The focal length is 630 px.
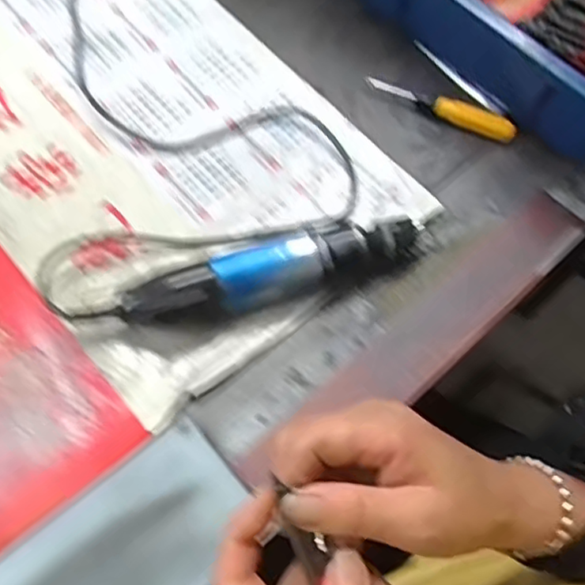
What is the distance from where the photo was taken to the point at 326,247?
434 mm

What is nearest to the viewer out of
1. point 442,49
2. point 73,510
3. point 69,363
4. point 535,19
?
point 73,510

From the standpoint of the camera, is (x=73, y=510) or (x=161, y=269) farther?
(x=161, y=269)

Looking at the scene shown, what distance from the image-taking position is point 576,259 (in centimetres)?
114.3

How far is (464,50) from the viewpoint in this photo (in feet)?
1.707

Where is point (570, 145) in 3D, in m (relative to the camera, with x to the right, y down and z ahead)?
(0.221, -0.117, 0.505)

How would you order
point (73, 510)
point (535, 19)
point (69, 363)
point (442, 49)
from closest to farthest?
1. point (73, 510)
2. point (69, 363)
3. point (535, 19)
4. point (442, 49)

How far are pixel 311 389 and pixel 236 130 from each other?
0.229 meters

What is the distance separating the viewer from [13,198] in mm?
489

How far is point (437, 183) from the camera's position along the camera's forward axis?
1.654ft

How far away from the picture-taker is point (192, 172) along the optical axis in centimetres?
50.5

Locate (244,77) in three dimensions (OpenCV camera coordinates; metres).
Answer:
(-0.041, -0.183, 0.550)

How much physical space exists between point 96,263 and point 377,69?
286mm

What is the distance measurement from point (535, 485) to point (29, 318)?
13.37 inches

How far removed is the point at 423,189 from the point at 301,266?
13.4cm

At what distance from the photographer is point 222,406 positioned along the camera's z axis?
417 millimetres

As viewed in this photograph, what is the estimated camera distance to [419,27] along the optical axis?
54.6 centimetres

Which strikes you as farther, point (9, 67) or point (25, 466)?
point (9, 67)

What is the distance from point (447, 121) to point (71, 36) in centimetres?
33.2

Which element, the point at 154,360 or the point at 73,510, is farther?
the point at 154,360

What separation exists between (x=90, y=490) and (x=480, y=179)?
0.370 m

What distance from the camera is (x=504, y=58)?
487 millimetres

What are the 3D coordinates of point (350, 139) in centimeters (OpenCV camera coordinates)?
(4.7, -12.3, 51.5)
